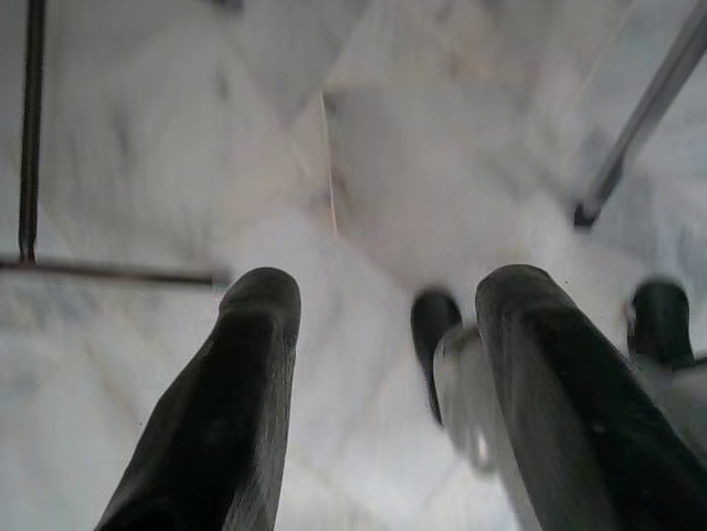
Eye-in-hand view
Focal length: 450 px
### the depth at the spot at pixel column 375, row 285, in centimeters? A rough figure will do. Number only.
63

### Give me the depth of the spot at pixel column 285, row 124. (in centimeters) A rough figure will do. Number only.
64

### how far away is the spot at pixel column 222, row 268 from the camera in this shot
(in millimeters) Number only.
650

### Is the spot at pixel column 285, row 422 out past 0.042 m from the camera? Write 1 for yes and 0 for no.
1

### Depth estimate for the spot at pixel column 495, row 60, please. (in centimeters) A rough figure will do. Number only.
62

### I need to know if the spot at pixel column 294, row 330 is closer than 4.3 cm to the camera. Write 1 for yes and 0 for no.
0

